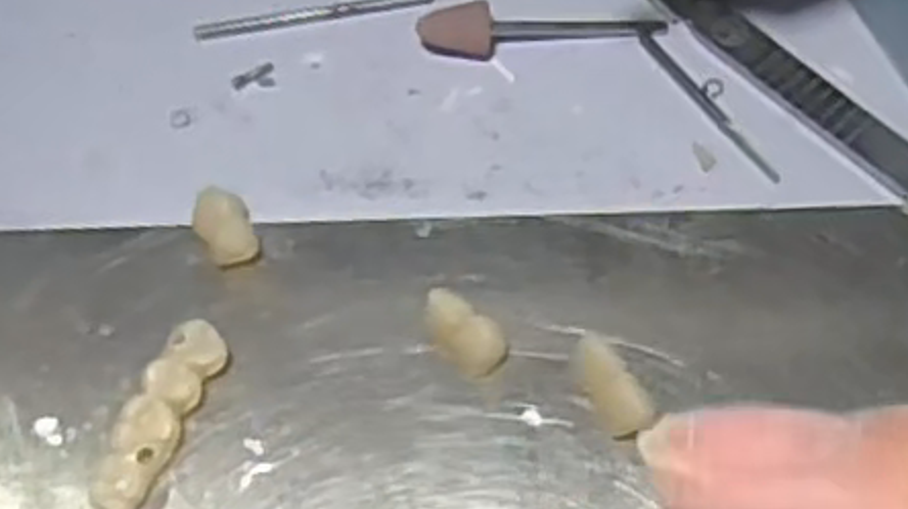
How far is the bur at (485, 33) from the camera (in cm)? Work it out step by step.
Endpoints: (415, 30), (665, 30)
True size ≈ 4.6 cm
Apparent size = 665 − 415 = 250 px
Focal length ≈ 1310 px
Distance = focal length × true size ÷ apparent size = 1310 × 4.6 ÷ 250 = 24.1 cm
